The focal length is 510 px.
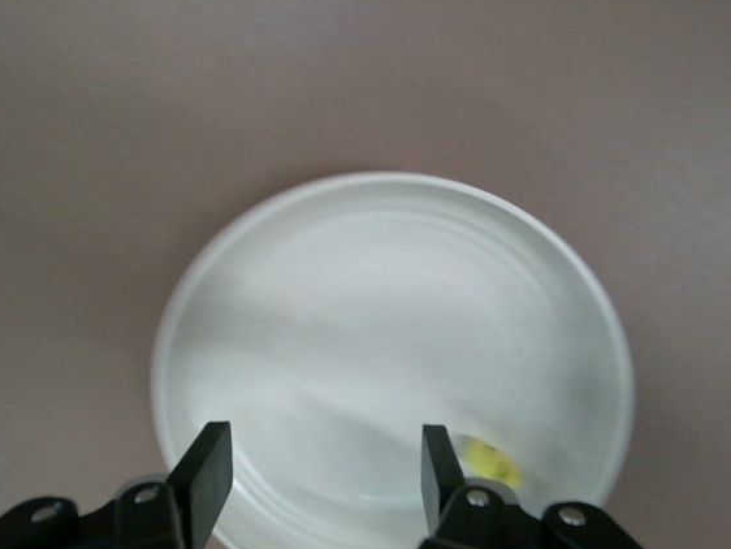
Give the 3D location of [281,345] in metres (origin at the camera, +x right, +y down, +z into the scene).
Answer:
(-0.038, 0.032, 0.227)

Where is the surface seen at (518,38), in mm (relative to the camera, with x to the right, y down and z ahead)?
(62, -95, 201)

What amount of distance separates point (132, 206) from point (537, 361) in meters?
0.191

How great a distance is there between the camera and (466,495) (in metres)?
0.115

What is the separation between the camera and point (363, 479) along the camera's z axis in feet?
0.787

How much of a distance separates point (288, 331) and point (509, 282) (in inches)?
3.86

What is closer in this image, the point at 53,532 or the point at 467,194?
the point at 53,532

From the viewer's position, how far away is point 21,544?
0.098 meters

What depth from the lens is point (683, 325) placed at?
22.3cm

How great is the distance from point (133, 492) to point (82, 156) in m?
0.162

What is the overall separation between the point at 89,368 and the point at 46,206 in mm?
79

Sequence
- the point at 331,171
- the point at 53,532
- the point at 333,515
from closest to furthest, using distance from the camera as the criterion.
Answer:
the point at 53,532, the point at 331,171, the point at 333,515

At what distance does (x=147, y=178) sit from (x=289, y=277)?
7.7cm

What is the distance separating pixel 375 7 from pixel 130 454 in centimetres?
23.7

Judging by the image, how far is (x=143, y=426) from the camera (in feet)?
0.807

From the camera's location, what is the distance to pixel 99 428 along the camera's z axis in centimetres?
24.7

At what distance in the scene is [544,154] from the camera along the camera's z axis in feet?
0.689

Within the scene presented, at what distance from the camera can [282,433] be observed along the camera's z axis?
0.237m

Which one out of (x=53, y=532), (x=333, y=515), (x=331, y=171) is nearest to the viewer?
(x=53, y=532)

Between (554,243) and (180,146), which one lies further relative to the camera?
(180,146)

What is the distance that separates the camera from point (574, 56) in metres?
0.201

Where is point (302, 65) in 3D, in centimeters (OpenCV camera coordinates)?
(-2.6, -8.7, 20.6)
